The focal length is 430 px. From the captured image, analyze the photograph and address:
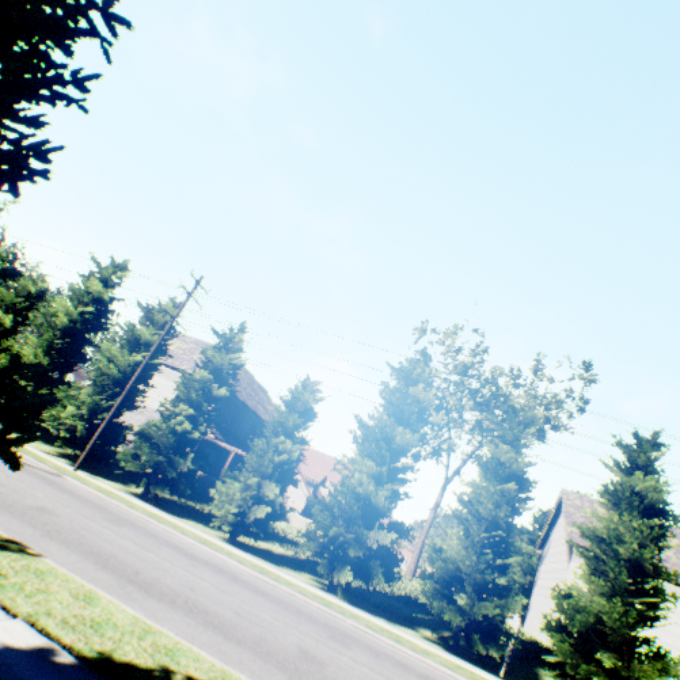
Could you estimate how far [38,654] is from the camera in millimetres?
4734

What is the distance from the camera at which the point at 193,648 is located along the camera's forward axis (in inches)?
256

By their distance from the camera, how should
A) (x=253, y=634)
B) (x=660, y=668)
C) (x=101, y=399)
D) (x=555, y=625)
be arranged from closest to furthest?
(x=253, y=634) < (x=660, y=668) < (x=555, y=625) < (x=101, y=399)

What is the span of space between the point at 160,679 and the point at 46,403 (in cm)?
395

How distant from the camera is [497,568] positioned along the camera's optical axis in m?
17.4

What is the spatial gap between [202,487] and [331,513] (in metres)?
12.6

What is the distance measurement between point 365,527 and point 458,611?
5161 millimetres

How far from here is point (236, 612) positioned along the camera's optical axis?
9.67 meters

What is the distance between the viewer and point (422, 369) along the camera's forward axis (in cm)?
2218

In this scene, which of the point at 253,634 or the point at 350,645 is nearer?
the point at 253,634

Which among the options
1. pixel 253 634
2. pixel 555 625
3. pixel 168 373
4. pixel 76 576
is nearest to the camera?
pixel 76 576

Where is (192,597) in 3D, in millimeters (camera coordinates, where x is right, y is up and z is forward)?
(-3219, -5688, 9404)

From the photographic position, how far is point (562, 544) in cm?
2814

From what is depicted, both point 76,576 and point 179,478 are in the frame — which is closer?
point 76,576

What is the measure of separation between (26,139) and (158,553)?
11.3 m

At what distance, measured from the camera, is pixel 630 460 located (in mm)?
18194

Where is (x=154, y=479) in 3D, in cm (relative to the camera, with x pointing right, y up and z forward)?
(-968, -744, 2310)

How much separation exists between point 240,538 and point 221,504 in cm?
350

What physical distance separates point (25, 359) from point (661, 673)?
34947mm

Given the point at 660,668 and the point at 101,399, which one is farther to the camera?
the point at 101,399

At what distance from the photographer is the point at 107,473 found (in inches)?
1003

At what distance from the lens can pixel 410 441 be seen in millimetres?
19996

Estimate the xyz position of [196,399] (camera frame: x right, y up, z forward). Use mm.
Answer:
(-7660, -3325, 23839)
